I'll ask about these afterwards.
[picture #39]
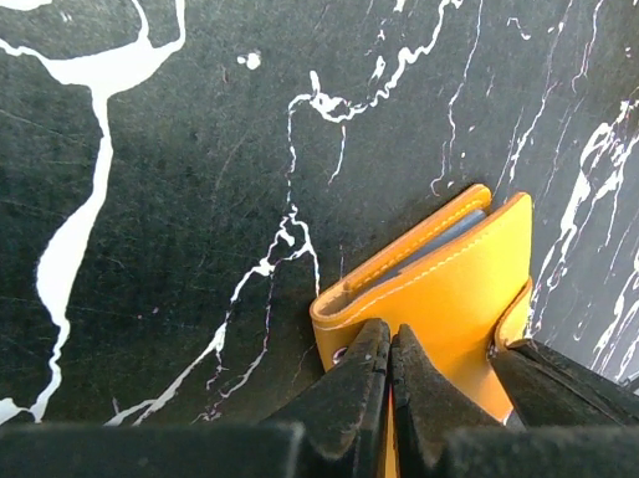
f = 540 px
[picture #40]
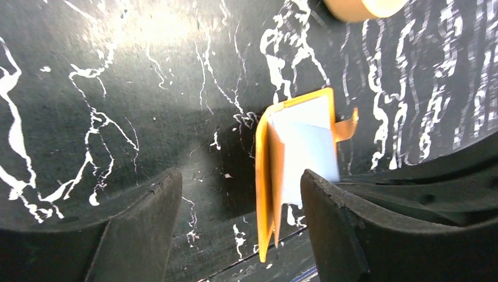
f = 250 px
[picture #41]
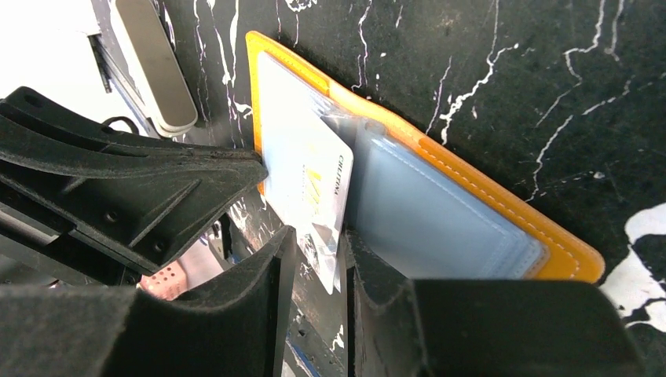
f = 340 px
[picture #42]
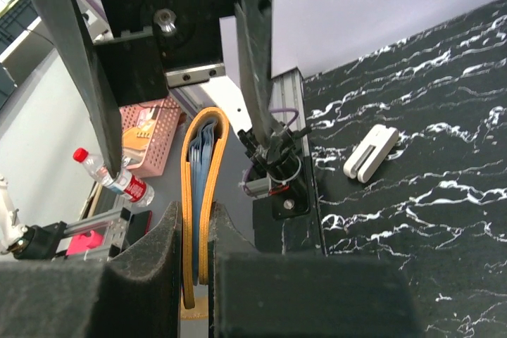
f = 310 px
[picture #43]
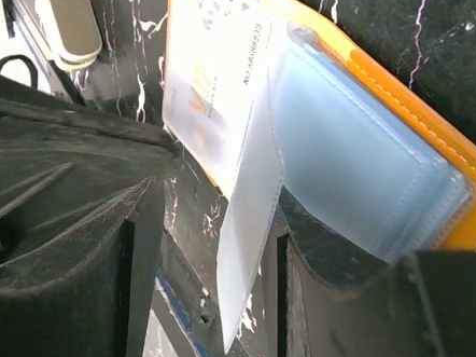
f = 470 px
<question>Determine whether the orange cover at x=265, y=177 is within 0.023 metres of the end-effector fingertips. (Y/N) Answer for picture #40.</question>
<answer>N</answer>
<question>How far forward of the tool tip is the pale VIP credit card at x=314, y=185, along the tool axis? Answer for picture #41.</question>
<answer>Roughly 0.014 metres ahead of the tips.</answer>
